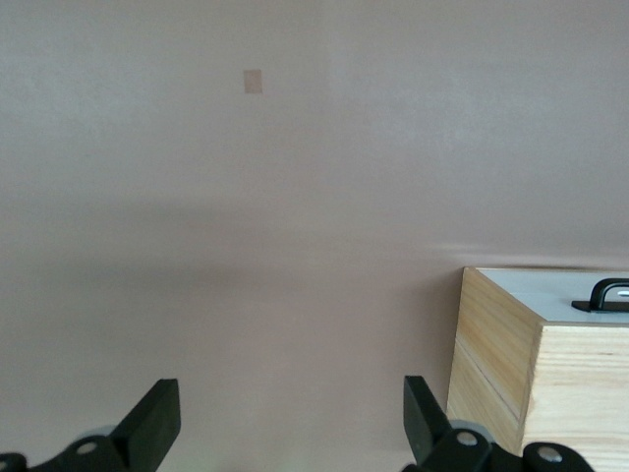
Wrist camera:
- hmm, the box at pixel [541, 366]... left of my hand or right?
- Right
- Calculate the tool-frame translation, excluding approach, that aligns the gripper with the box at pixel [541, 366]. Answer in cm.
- 23.0 cm to the right, 8.0 cm down
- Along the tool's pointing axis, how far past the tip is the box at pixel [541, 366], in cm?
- Around 20.2 cm
